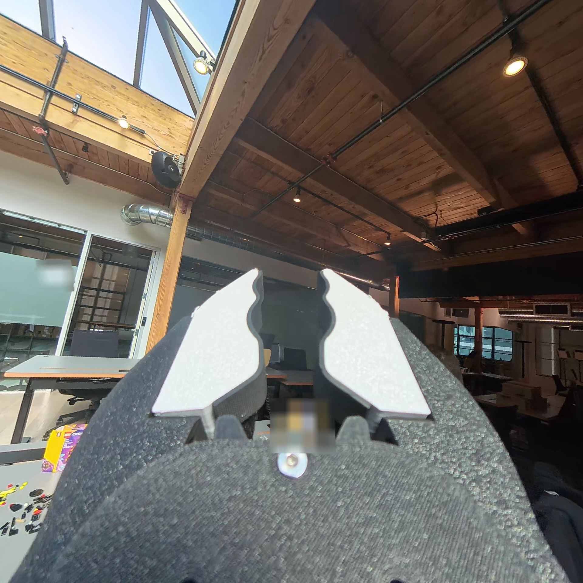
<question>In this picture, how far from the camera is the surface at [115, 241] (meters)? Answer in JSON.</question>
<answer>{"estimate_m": 3.981}</answer>
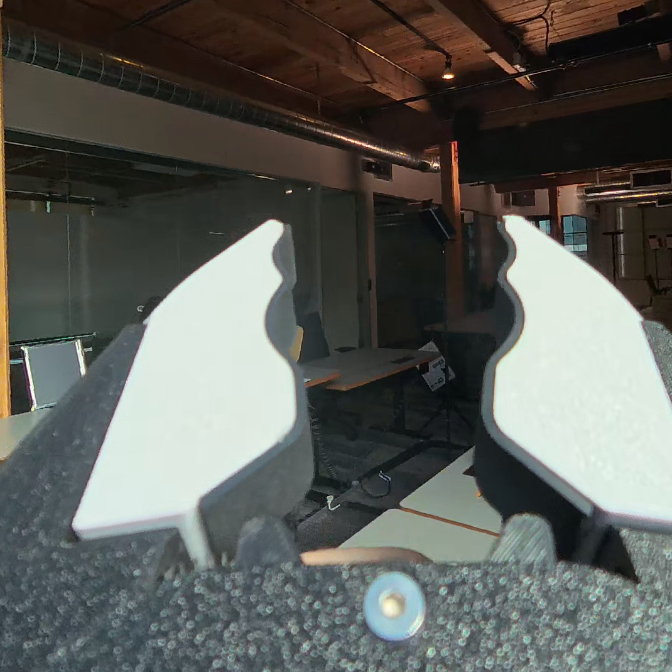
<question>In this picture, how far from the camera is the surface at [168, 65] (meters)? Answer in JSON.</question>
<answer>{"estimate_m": 4.355}</answer>
